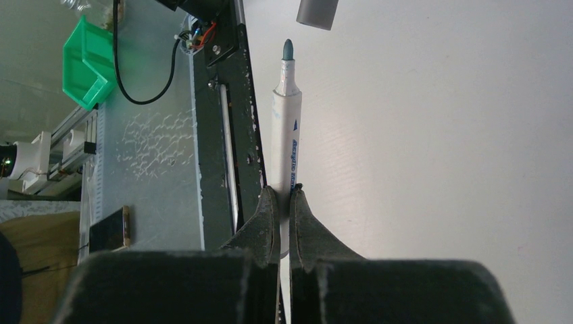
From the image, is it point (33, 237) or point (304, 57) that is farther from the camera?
point (33, 237)

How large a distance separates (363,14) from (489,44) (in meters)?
0.135

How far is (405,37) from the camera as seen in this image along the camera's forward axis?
29.2 centimetres

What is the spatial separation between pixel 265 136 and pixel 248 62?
0.123 m

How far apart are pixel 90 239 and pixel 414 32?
27.98 inches

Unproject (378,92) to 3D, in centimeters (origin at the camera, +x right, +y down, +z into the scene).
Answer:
(9.3, -7.2, 30.1)

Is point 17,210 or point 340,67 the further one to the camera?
point 17,210

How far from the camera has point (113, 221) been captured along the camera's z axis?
1.863ft

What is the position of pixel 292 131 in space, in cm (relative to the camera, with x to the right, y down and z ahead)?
(0.2, -1.3, 12.5)

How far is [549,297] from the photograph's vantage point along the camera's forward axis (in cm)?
20.3

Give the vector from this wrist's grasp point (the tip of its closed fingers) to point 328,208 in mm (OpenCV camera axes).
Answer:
(44, 33, 166)

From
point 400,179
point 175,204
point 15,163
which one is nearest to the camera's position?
point 400,179

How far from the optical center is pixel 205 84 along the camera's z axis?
1.559ft

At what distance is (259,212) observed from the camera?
0.110 meters

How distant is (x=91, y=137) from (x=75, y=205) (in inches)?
53.07

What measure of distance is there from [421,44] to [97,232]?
673 millimetres

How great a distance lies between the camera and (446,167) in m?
0.253

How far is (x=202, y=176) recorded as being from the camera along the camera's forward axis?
444 millimetres

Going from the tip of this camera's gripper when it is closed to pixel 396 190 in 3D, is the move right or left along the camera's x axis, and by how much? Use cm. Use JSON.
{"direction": "right", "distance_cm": 10.3}

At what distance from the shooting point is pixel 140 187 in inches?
21.62

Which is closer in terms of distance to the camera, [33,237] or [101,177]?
[101,177]

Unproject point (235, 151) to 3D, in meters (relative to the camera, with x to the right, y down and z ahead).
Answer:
(-0.076, -0.015, 0.414)

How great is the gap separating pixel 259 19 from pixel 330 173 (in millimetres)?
262

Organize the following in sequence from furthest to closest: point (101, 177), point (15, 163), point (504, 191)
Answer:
point (15, 163) → point (101, 177) → point (504, 191)

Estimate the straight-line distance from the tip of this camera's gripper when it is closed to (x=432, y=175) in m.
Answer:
0.169

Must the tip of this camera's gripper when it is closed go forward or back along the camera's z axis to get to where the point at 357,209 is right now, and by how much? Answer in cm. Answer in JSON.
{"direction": "forward", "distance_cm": 14.6}

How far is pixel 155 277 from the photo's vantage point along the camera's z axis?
3.2cm
